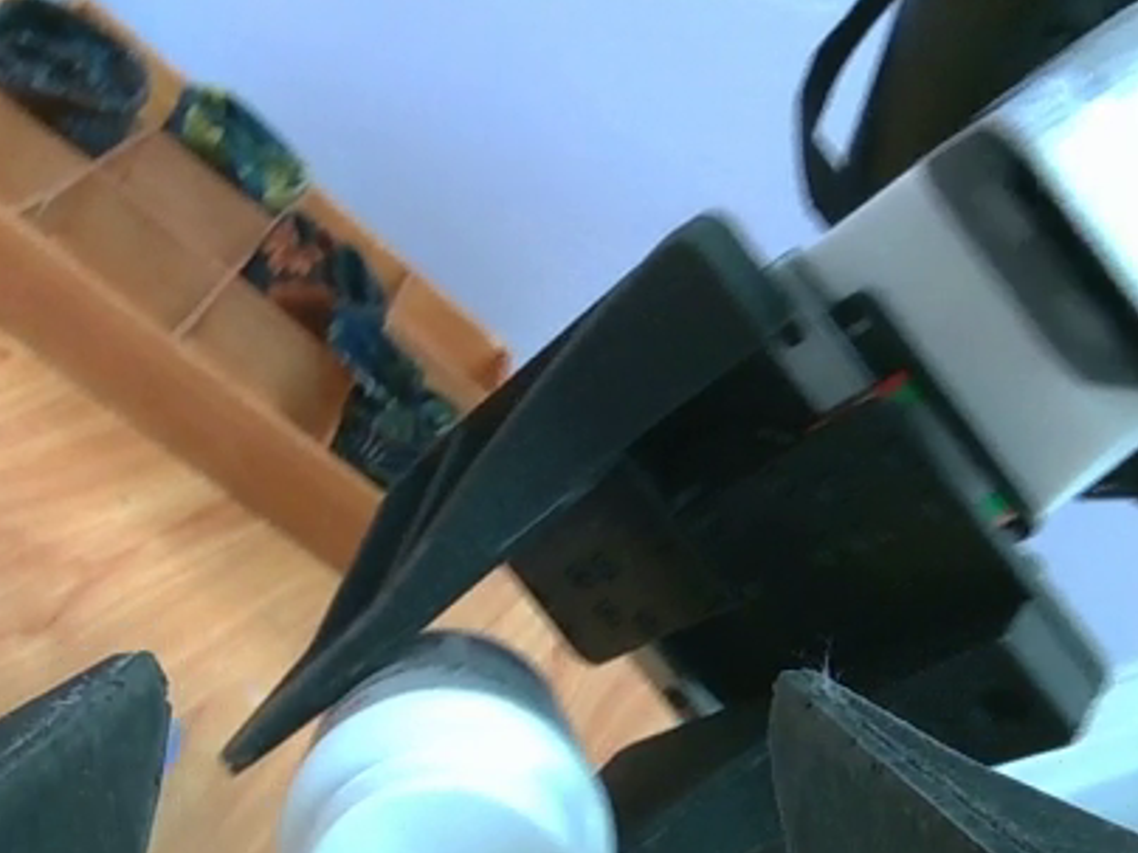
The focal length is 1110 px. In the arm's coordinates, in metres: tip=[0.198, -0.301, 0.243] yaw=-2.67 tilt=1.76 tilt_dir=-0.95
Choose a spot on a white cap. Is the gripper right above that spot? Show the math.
White cap: pixel (446, 826)
Where the gripper would land: (425, 718)
Gap right in the image ≈ 0.003 m
Gap up in the image ≈ -0.018 m
Image right, in the arm's axes = (cos(yaw), sin(yaw)) = (cos(-2.67), sin(-2.67)) = (-0.891, -0.454)
Image up, in the arm's axes = (-sin(yaw), cos(yaw)) = (0.454, -0.891)
Move = gap right * image right + gap up * image up = 0.003 * (-0.891, -0.454) + (-0.018) * (0.454, -0.891) = (-0.011, 0.015) m
Goal = tip + move = (0.198, -0.301) + (-0.011, 0.015) = (0.187, -0.286) m
Length of the move = sqrt((-0.011)^2 + 0.015^2) = 0.019 m
Lined up (within 0.02 m)? 0.019 < 0.02, so yes
